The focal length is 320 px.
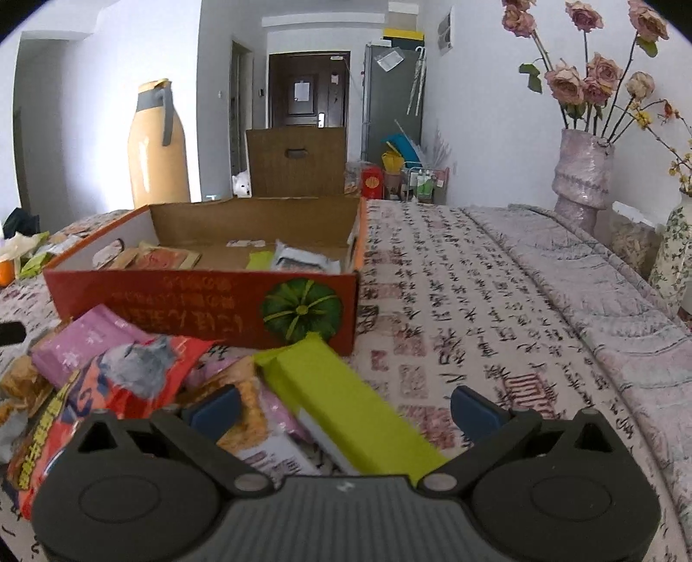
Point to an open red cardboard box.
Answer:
(207,302)

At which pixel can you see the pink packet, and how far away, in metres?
(87, 341), 0.176 metres

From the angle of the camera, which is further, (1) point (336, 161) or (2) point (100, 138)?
(2) point (100, 138)

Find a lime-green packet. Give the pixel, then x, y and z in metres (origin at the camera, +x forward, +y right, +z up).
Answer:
(346, 402), at (0.161, -0.001, -0.046)

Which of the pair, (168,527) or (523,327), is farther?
(523,327)

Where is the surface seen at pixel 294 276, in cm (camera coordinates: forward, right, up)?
(20.3, -3.4, 2.3)

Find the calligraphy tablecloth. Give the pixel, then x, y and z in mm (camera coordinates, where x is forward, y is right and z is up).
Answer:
(475, 302), at (315, 133, 10)

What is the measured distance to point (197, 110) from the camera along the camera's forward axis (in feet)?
7.11

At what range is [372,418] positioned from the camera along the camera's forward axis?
0.16 m

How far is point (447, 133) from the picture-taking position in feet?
6.00

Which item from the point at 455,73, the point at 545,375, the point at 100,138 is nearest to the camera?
the point at 545,375

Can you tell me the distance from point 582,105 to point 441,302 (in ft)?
1.63

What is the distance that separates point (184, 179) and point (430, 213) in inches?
20.82

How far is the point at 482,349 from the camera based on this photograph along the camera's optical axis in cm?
25.0

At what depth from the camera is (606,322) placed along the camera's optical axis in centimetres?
27.7

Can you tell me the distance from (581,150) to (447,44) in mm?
1879

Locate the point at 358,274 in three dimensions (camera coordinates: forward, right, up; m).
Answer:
(0.205, 0.007, 0.024)

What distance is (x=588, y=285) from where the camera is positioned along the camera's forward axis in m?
0.35

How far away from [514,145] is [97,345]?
1.32 m

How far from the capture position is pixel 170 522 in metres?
0.04

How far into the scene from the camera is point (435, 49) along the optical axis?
6.164ft
